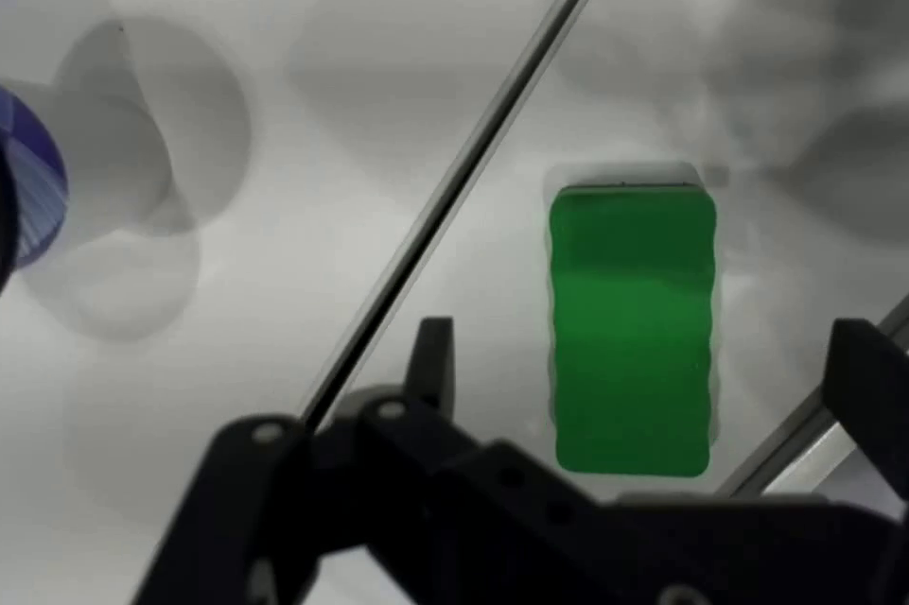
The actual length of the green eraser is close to 4.3 in.
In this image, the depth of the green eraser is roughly 9.5 in.
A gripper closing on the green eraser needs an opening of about 2.2 in.
